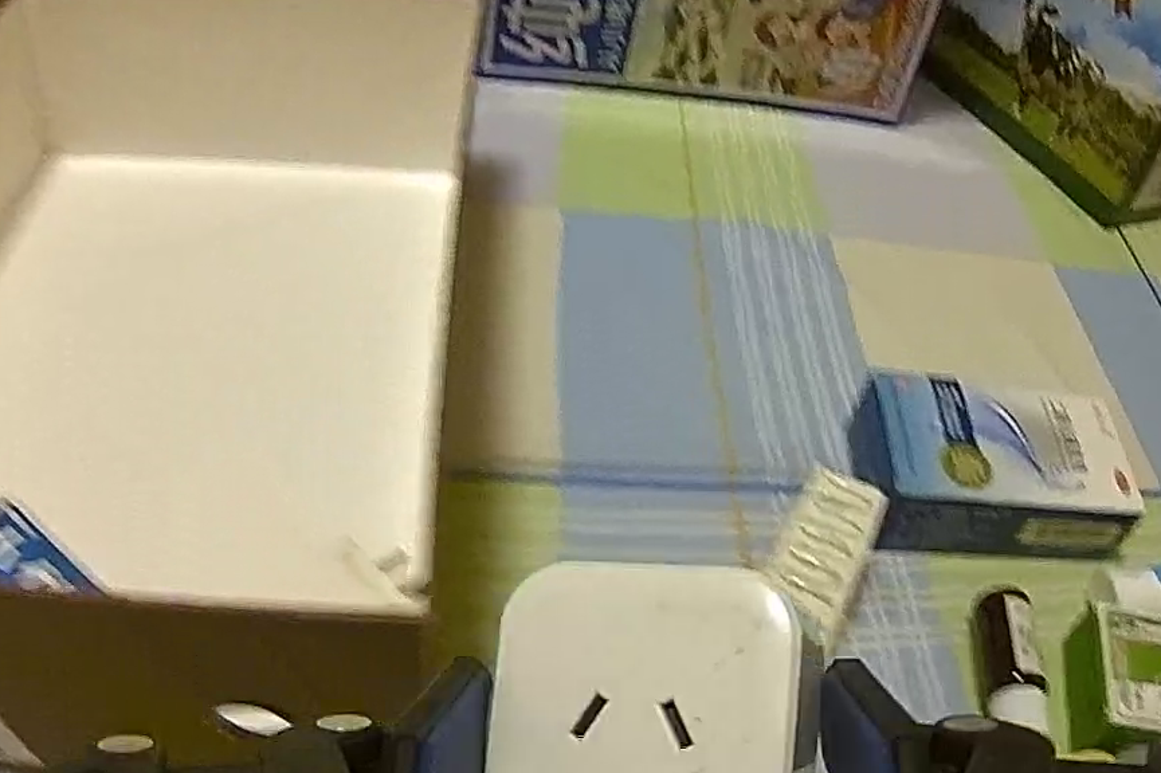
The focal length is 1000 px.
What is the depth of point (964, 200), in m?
0.598
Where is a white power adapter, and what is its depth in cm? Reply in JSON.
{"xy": [639, 752], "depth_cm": 13.3}
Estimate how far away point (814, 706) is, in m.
0.141
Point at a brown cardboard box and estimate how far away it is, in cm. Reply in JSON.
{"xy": [55, 644], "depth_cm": 20.1}
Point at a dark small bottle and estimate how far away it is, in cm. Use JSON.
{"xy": [1008, 651], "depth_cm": 34.7}
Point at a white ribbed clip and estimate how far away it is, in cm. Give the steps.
Location: (827, 544)
Endpoints: (776, 535), (863, 577)
Apparent span = √((863 - 776)² + (577 - 535)²) = 97 px
Actual span ≈ 3.3 cm
Depth = focal length · actual span / apparent span = 1000 · 3.3 / 97 = 34.0 cm
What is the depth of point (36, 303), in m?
0.393
